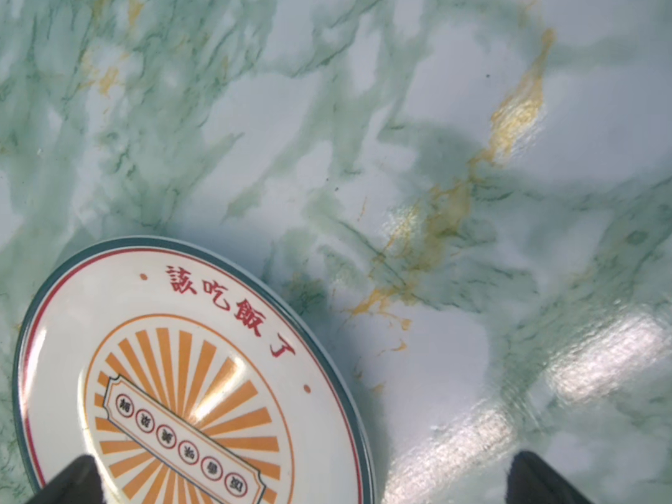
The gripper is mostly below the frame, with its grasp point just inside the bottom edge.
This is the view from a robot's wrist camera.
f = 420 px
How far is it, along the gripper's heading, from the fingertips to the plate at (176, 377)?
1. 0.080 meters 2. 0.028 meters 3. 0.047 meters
1.
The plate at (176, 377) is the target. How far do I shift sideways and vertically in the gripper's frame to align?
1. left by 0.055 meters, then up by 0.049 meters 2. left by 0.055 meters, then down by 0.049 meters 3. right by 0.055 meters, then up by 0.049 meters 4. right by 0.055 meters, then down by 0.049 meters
2.
